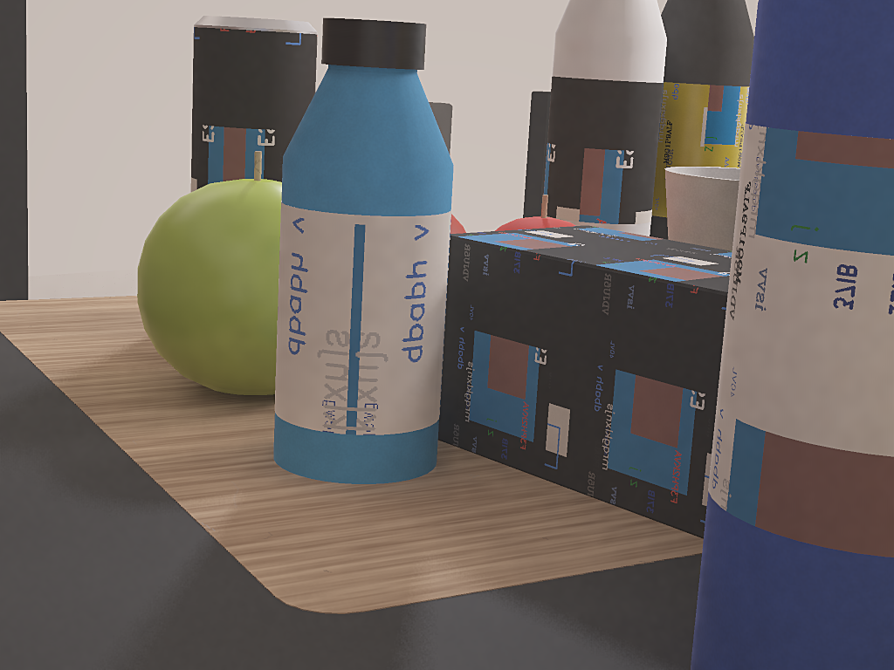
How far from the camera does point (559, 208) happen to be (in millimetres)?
726

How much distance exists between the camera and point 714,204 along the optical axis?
0.56m

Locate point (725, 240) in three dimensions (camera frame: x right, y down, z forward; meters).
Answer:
(0.116, -0.040, 0.563)

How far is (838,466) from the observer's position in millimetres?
245

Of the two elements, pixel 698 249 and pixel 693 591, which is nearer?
pixel 693 591

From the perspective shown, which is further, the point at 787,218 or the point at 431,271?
the point at 431,271

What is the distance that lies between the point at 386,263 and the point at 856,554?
0.572ft

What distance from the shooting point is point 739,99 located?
75.2cm

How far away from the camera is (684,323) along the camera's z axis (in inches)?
14.24

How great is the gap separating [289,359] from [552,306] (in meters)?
0.08

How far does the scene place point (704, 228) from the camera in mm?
567

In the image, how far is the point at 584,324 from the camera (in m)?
0.39

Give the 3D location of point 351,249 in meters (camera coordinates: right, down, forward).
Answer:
(-0.027, -0.024, 0.380)

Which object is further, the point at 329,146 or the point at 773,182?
the point at 329,146

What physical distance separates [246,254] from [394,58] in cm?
9.8

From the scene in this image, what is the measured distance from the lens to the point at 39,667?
0.27 m

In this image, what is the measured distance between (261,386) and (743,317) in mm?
241

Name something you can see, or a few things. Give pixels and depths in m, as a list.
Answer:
- bottle (363, 265): 0.380 m
